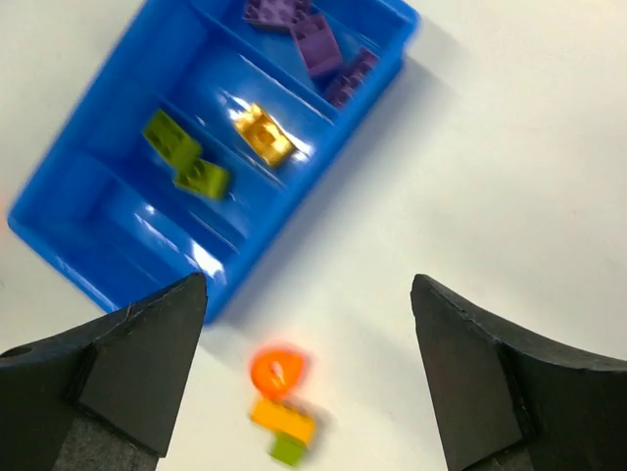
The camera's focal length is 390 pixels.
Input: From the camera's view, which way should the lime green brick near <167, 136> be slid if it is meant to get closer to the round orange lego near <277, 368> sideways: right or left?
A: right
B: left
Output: A
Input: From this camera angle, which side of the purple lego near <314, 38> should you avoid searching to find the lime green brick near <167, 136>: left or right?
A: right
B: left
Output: A
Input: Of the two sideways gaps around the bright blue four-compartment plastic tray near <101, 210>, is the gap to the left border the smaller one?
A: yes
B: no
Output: A
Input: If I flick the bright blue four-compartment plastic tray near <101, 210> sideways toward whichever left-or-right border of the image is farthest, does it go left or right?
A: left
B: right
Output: B
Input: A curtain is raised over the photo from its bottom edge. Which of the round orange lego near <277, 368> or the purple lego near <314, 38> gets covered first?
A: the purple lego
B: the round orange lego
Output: B
